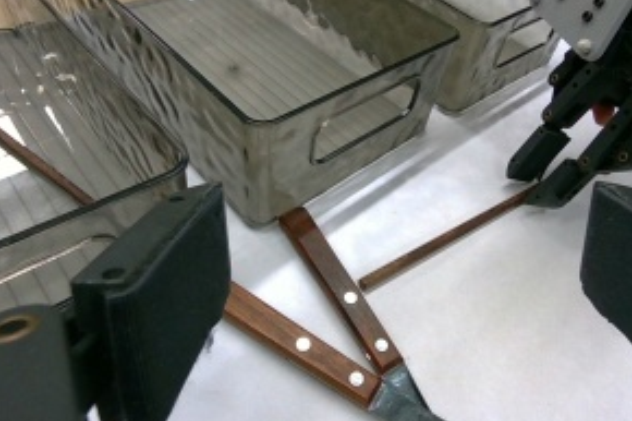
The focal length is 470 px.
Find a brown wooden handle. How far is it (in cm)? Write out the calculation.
Location: (308, 238)
Edge pixels: (289, 211), (393, 367)
Span in the image = sqrt((393 - 289)^2 + (367 - 211)^2) = 187 px
Physical span ≈ 9.6 cm
Depth = focal length * physical span / span in the image = 470 * 9.6 / 187 = 24.1 cm
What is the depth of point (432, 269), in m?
0.257
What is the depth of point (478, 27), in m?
0.302
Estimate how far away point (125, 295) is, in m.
0.062
